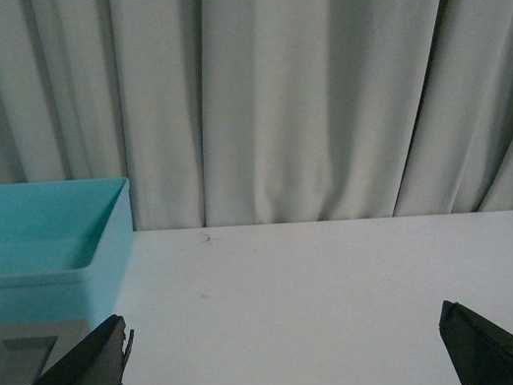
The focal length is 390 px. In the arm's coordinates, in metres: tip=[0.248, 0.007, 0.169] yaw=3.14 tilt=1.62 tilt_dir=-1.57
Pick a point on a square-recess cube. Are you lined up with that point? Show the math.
Square-recess cube: at (14, 368)
Where the gripper would land if lowered straight down: below the picture
Error right in the picture ≈ -0.207 m
Error up in the picture ≈ 0.167 m
Picture right, in the arm's axes = (cos(yaw), sin(yaw)) = (cos(3.14), sin(3.14)) = (-1.000, 0.002)
Picture up, in the arm's axes = (-sin(yaw), cos(yaw)) = (-0.002, -1.000)
Move = error right * picture right + error up * picture up = -0.207 * (-1.000, 0.002) + 0.167 * (-0.002, -1.000) = (0.207, -0.167) m
New position = tip + move = (0.248, 0.007) + (0.207, -0.167) = (0.455, -0.160) m
Distance to move = sqrt(0.207^2 + (-0.167)^2) = 0.266 m
Lined up (within 0.02 m)? 0.266 >= 0.02, so no
